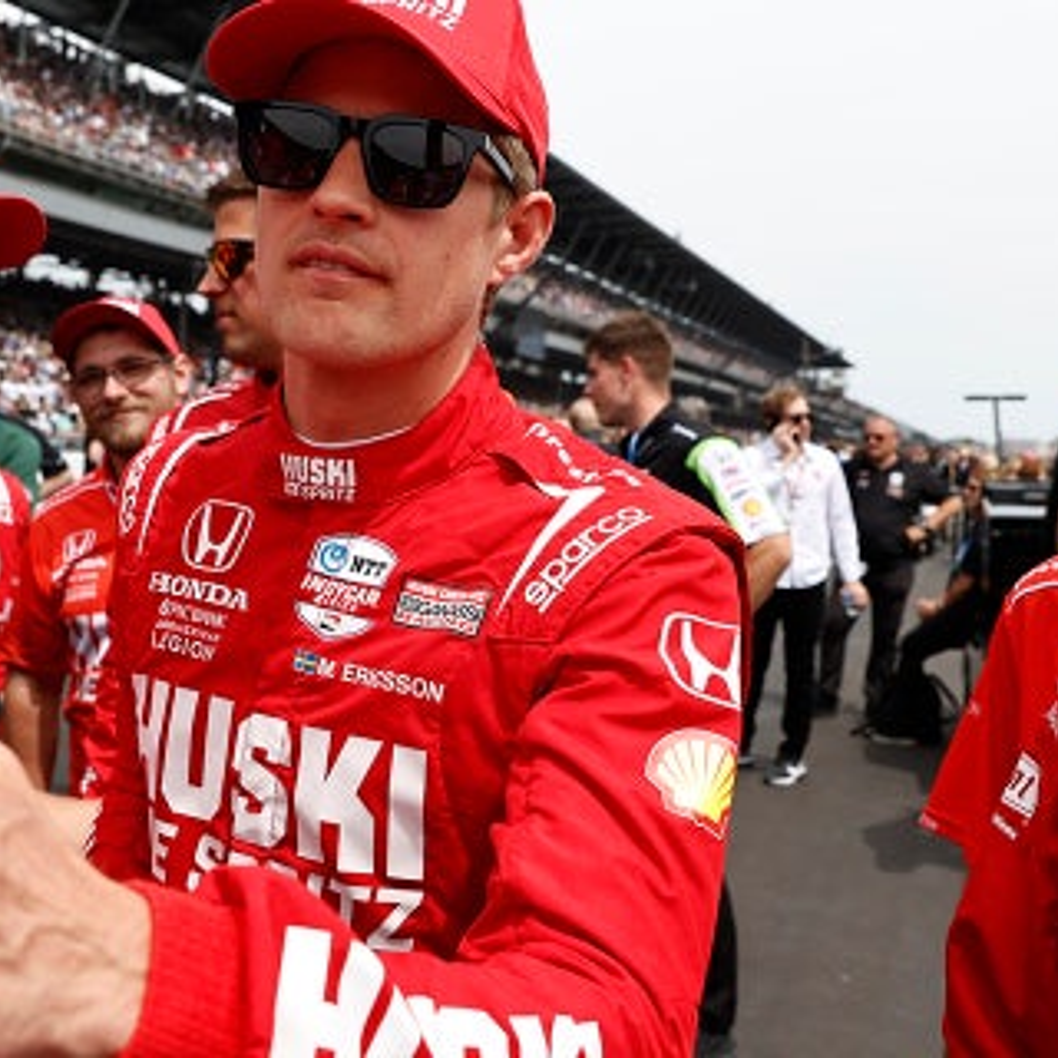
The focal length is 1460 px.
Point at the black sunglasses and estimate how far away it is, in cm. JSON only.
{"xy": [381, 150], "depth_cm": 78.6}
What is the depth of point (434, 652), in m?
0.75
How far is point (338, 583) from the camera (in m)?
0.80
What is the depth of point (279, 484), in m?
0.86
